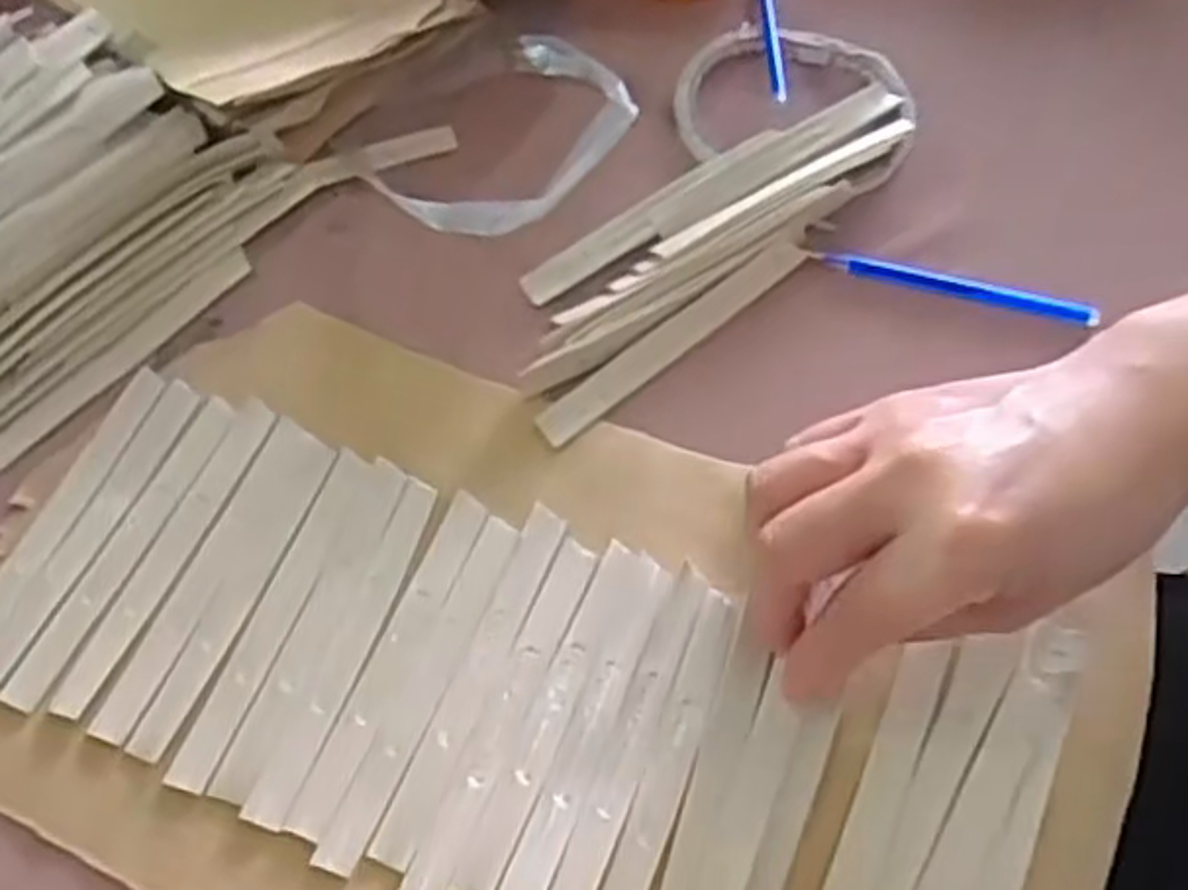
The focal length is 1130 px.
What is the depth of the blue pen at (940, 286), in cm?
41.3
